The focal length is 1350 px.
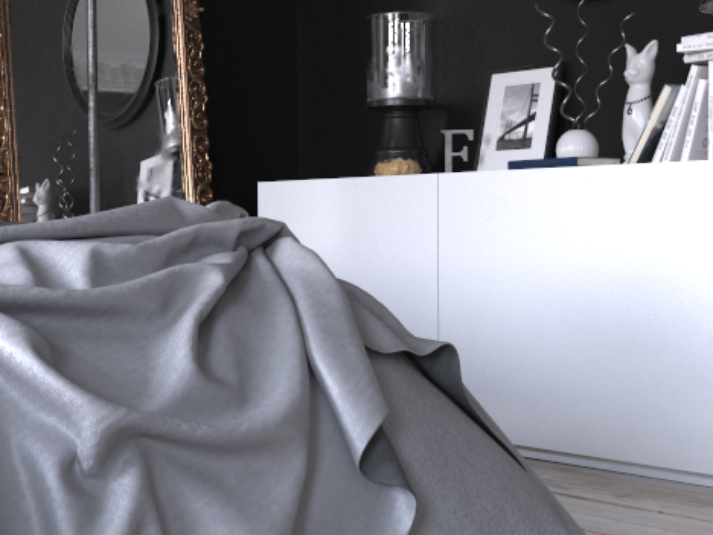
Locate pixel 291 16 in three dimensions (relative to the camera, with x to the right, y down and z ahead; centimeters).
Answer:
(-28, -108, 583)

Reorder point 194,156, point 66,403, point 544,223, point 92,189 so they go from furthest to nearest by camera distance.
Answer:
1. point 194,156
2. point 92,189
3. point 544,223
4. point 66,403

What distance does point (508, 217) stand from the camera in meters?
4.15

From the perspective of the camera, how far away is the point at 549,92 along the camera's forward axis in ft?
15.8

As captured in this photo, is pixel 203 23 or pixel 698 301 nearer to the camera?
pixel 698 301

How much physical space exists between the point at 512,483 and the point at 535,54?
2763 mm

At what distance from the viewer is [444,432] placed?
238 centimetres

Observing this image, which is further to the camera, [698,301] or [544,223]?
[544,223]

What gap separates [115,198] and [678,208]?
7.36ft

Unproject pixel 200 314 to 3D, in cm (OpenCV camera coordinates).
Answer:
(-25, 7, 213)

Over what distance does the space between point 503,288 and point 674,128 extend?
2.27 feet

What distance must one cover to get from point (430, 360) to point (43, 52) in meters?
2.86

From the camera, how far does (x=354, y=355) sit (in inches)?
88.9

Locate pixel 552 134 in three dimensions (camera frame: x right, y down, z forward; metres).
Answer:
(0.68, -0.46, 4.75)

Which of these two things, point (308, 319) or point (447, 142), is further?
point (447, 142)

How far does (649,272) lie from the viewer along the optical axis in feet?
12.4

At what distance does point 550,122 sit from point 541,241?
2.72ft

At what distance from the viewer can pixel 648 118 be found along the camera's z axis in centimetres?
417

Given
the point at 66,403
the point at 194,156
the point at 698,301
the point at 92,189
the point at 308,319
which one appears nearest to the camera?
the point at 66,403

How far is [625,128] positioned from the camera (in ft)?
13.8

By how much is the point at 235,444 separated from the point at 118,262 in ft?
1.39

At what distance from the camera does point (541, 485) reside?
2.62m

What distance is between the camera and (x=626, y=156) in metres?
4.21
